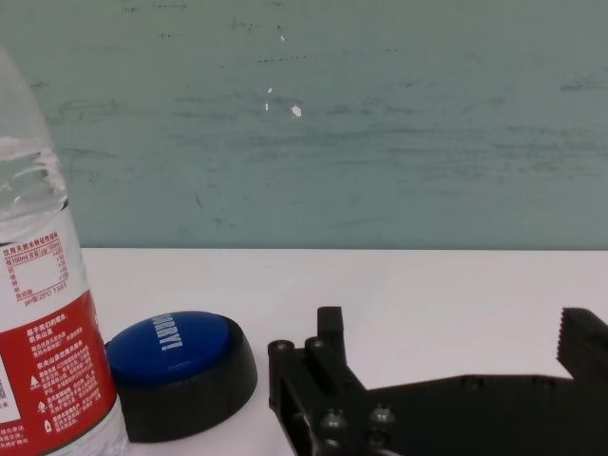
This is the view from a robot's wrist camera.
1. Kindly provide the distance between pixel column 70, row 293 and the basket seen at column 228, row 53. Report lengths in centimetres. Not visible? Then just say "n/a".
n/a
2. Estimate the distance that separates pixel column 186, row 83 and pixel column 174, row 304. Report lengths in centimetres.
19.5 centimeters.
